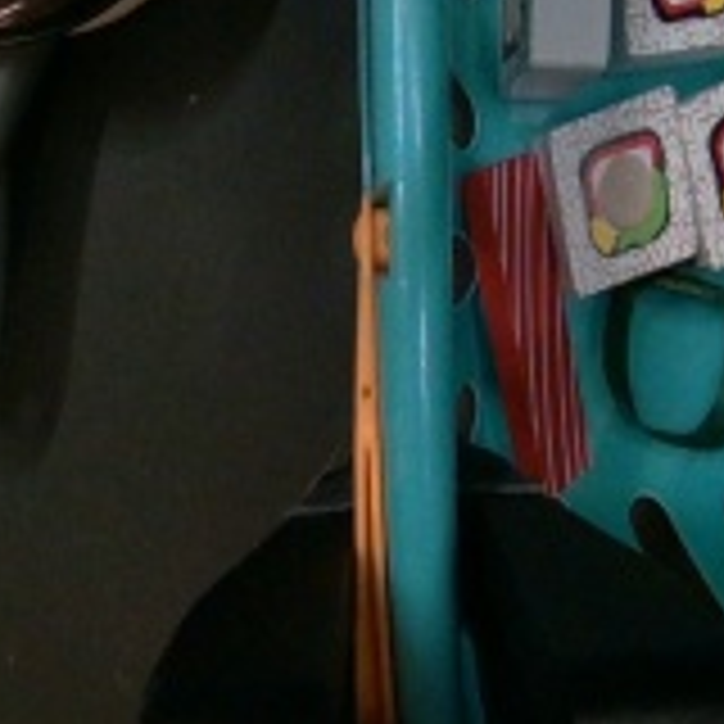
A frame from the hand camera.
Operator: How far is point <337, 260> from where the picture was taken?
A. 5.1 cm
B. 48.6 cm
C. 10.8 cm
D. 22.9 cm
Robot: D
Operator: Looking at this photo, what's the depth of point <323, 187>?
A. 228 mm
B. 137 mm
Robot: A
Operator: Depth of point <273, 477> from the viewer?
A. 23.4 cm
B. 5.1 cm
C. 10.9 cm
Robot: A
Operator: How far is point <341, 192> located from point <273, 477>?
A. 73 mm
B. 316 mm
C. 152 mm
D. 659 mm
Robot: A
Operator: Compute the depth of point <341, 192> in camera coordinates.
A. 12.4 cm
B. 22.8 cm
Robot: B
